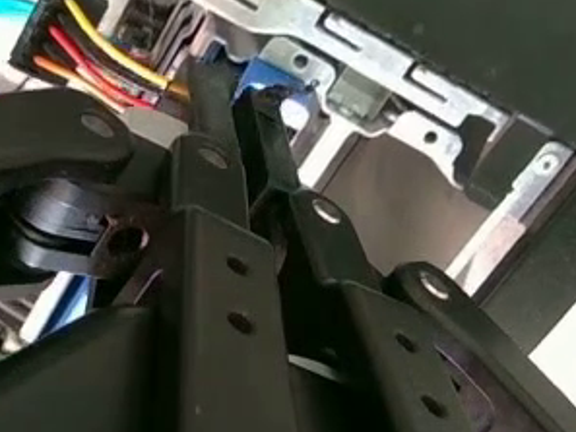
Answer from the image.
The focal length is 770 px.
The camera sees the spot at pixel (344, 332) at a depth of 0.10 meters.
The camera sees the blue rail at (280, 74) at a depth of 0.17 meters.
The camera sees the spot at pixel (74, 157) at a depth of 0.10 meters.
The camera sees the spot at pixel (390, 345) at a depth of 0.10 meters.
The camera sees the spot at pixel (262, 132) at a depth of 0.15 meters.
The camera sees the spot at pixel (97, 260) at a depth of 0.11 meters.
